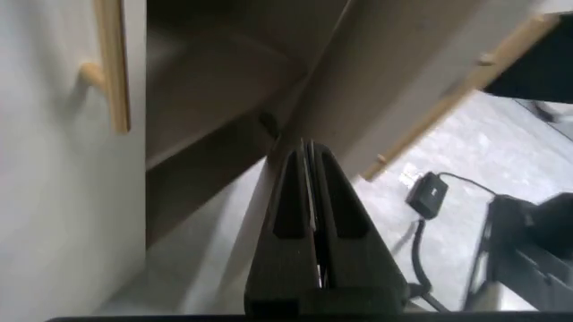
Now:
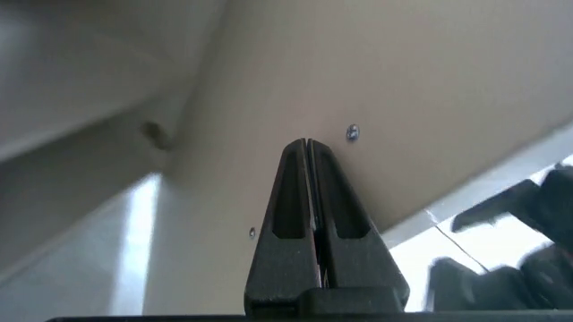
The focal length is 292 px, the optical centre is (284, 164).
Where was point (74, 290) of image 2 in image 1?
[208, 254]
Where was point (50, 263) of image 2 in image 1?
[190, 231]
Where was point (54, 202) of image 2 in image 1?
[200, 180]
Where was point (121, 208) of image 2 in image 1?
[236, 192]
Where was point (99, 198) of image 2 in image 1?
[230, 179]
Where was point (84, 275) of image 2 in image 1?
[214, 244]
